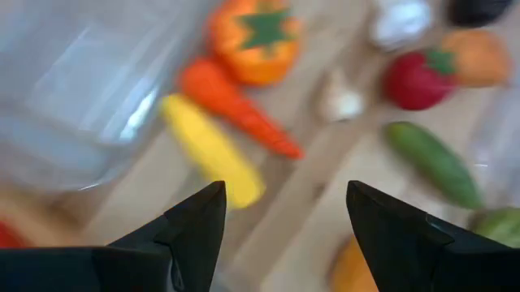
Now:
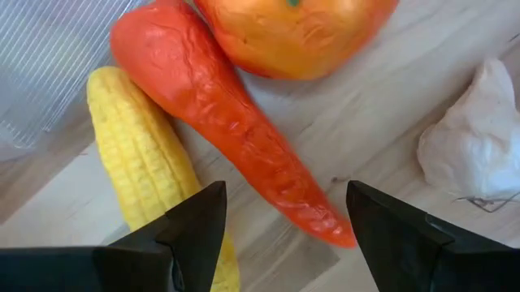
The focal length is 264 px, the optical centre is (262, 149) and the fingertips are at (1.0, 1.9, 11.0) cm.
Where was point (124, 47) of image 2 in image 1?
[189, 83]
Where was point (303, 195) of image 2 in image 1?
[277, 136]
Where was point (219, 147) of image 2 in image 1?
[237, 124]
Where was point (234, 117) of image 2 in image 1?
[242, 108]
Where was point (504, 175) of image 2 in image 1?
[345, 107]
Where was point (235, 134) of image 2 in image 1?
[244, 116]
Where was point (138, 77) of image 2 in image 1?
[196, 97]
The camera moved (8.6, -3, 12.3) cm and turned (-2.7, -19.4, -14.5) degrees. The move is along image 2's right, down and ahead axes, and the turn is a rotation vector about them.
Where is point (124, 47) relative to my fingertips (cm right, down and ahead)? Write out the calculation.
Same point in image 1: (189, 83)
Lens distortion: small
Corrected for the turn = (189, 83) rotated by (2.7, 19.4, 14.5) degrees = (299, 67)
Disparity in x = 299 - 124 = 175 px
Pixels from centre = 299 - 262 = 37 px
Depth = (focal length * move right - pixels from centre * move ahead) / disparity = (264 * 8.6 - 37 * 12.3) / 175 = (2270.4 - 455.1) / 175 = 1815.3 / 175 = 10.4 cm
Right of the camera = (x - centre x) * depth / focal length = (124 - 262) * 10.4 / 264 = -5.4 cm
Down from the camera = (y - centre y) * depth / focal length = (47 - 149) * 10.4 / 264 = -4.0 cm
Offset = (right, down, depth) - fingertips = (-5.4, -4.0, 10.4) - (1.0, 1.9, 11.0) = (-6.4, -5.9, -0.6) cm
Between the fingers? no
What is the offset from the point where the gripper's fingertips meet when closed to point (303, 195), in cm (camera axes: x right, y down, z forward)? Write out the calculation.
Same point in image 1: (277, 136)
Lens distortion: small
Corrected for the turn = (277, 136) rotated by (2.7, 19.4, 14.5) degrees = (376, 138)
Disparity in x = 376 - 303 = 73 px
Pixels from centre = 376 - 262 = 114 px
Depth = (focal length * move right - pixels from centre * move ahead) / disparity = (264 * 8.6 - 114 * 12.3) / 73 = (2270.4 - 1402.2) / 73 = 868.2 / 73 = 11.9 cm
Right of the camera = (x - centre x) * depth / focal length = (303 - 262) * 11.9 / 264 = 1.8 cm
Down from the camera = (y - centre y) * depth / focal length = (195 - 149) * 11.9 / 264 = 2.1 cm
Offset = (right, down, depth) - fingertips = (1.8, 2.1, 11.9) - (1.0, 1.9, 11.0) = (0.8, 0.2, 0.9) cm
Between the fingers? maybe
